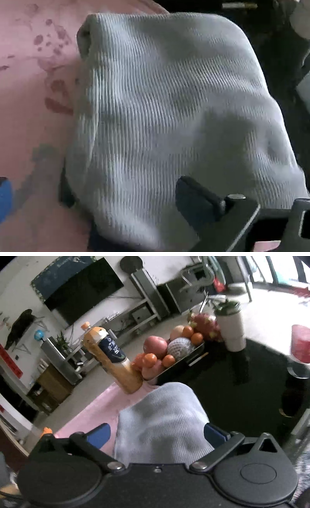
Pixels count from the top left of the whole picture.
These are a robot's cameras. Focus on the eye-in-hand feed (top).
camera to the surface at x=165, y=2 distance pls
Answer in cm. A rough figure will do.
42 cm, roughly.

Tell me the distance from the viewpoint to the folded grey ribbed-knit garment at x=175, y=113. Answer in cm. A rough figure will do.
Estimated at 25 cm.

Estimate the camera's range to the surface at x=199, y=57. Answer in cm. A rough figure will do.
29 cm from the camera.

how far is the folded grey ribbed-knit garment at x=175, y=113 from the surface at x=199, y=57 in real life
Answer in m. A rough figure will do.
0.07 m or so.

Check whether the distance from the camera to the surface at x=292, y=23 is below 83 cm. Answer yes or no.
yes

